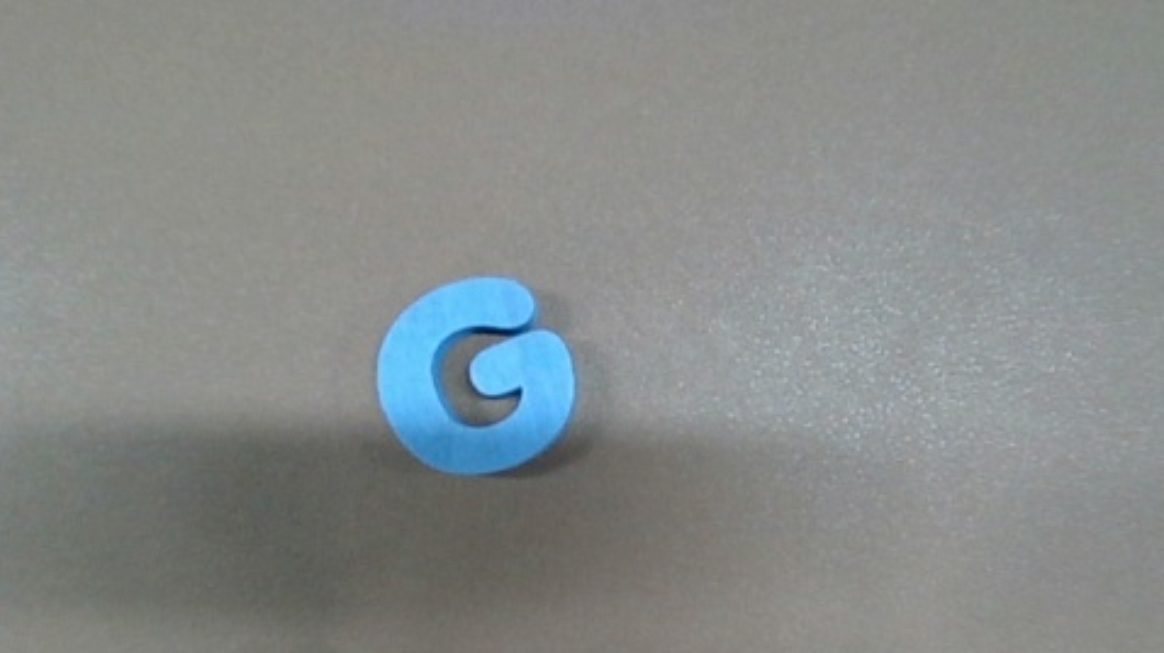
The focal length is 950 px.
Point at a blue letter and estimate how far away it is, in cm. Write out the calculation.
Pixel: (529, 369)
Endpoints: (431, 292), (517, 464)
Span in the image = sqrt((517 - 431)**2 + (464 - 292)**2) = 192 px
Real span ~ 3.1 cm
Depth = focal length * real span / span in the image = 950 * 3.1 / 192 = 15.3 cm
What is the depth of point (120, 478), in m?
0.159
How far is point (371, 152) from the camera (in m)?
0.160
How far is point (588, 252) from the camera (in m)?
0.160
